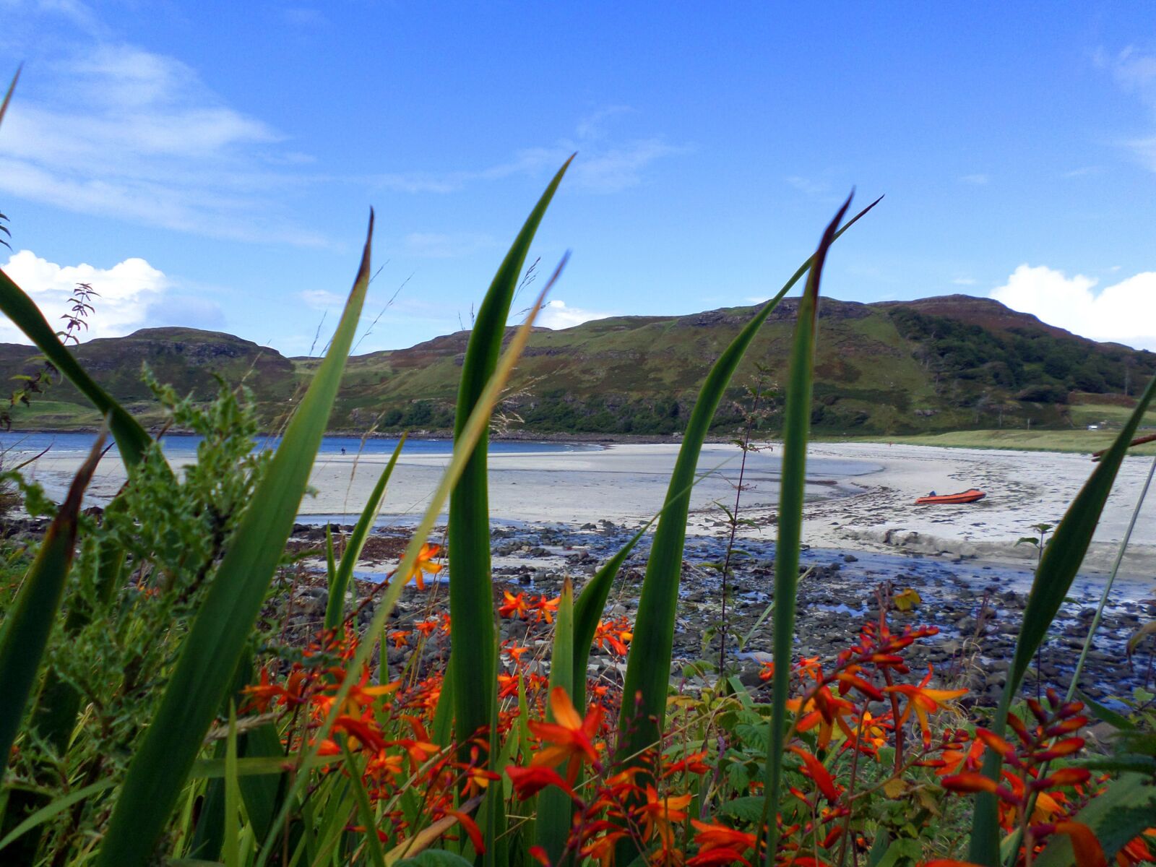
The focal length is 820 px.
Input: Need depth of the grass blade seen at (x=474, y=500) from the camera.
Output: 440 mm
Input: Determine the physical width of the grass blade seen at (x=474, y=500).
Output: 20 mm
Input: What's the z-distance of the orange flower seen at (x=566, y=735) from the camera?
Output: 343 mm
